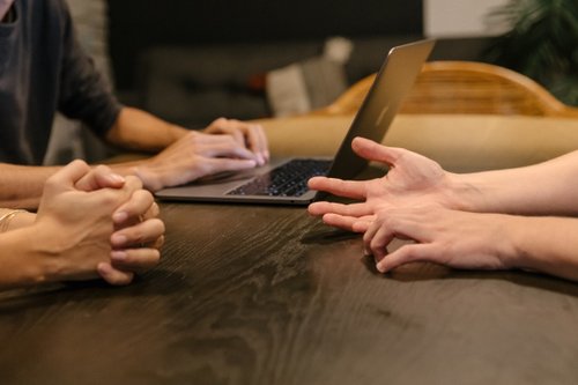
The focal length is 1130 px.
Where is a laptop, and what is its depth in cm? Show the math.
Pixel: (302, 169)
Opposite edges: (161, 199), (434, 44)
Span in the image = √((434 - 161)² + (199 - 44)²) = 314 px
Actual span ≈ 38.9 cm
Distance from the camera = focal length · actual span / span in the image = 1130 · 38.9 / 314 = 140.0 cm
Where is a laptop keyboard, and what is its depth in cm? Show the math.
Pixel: (284, 179)
Opposite edges: (227, 194), (331, 163)
Span in the image = √((331 - 227)² + (194 - 163)²) = 109 px
Actual span ≈ 13.8 cm
Distance from the camera = focal length · actual span / span in the image = 1130 · 13.8 / 109 = 143.1 cm
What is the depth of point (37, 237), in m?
1.07
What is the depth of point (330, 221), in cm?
119.0
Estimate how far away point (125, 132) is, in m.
1.84
